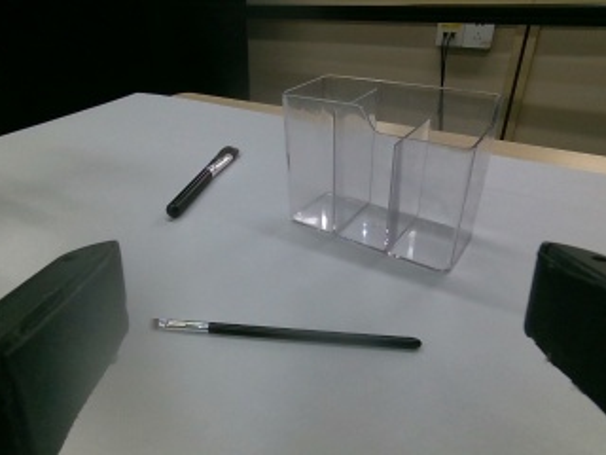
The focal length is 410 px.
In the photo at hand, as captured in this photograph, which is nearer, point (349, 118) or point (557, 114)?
point (349, 118)

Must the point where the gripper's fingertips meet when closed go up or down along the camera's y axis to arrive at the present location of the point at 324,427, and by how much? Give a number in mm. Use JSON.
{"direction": "down", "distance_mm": 79}

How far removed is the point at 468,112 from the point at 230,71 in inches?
50.65

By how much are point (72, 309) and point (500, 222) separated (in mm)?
310

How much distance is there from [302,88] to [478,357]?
20.3cm

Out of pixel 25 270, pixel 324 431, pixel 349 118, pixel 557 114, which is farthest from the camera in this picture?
pixel 557 114

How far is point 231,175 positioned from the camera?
402mm

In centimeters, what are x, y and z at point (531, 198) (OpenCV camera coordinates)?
(18.7, -2.4, 34.4)

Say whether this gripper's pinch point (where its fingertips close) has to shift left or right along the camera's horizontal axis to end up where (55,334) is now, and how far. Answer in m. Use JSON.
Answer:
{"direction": "left", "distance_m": 0.043}

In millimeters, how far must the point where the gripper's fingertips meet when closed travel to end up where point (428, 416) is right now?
116

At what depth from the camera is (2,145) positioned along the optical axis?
495 mm

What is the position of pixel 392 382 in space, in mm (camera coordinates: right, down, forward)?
(43, 75, 200)

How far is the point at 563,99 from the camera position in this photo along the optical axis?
4.262 feet

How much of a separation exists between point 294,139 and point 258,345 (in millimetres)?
140

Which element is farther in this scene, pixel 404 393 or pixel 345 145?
pixel 345 145

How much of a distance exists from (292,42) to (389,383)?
5.398ft

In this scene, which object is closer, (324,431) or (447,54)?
(324,431)

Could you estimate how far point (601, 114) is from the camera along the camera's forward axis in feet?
4.15

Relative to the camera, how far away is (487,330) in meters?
0.23

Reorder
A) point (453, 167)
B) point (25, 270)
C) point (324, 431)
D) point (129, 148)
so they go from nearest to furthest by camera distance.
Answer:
point (324, 431) → point (453, 167) → point (25, 270) → point (129, 148)

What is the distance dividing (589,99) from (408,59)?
1.858ft

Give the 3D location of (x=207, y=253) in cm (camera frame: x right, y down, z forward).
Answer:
(-6.9, 1.8, 29.2)

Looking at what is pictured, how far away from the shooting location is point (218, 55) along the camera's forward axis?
4.525 ft

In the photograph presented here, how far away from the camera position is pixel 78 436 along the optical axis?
17.7 cm

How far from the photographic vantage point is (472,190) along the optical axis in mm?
247

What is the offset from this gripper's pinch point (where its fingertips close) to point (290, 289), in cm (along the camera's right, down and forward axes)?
(-1.2, 3.0, 14.5)

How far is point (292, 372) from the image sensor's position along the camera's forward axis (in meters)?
0.20
